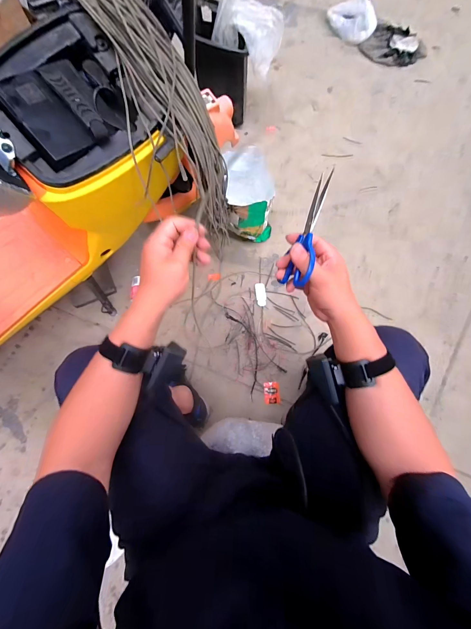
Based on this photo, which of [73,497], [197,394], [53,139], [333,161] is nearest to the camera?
[73,497]

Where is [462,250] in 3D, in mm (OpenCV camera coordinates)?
(932, -263, 1048)

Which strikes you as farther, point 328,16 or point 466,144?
point 328,16

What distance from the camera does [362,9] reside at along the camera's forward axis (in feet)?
4.453

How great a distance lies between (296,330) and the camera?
938mm

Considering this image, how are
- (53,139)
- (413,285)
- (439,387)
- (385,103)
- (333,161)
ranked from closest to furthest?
(53,139), (439,387), (413,285), (333,161), (385,103)

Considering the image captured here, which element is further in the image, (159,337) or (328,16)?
(328,16)

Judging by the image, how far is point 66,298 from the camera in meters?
0.924

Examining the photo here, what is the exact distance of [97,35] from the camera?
18.37 inches

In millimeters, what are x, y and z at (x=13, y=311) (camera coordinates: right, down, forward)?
(-626, -8, 720)

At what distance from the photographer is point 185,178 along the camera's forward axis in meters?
0.541

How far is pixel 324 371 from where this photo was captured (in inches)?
14.42

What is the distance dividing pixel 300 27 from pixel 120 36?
166.4cm

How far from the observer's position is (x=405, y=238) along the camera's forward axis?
1075 mm

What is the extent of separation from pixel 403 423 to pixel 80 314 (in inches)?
40.91

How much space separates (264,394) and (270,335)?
210 millimetres

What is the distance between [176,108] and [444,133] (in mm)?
1352

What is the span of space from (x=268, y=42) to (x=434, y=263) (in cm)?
106.6

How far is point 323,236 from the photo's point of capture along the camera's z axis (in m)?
1.080

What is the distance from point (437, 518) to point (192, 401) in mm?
621

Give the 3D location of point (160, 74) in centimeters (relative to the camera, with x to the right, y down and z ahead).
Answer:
(-13.1, -41.8, 44.5)

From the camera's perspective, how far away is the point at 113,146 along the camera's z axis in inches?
18.79

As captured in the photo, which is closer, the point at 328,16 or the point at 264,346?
the point at 264,346
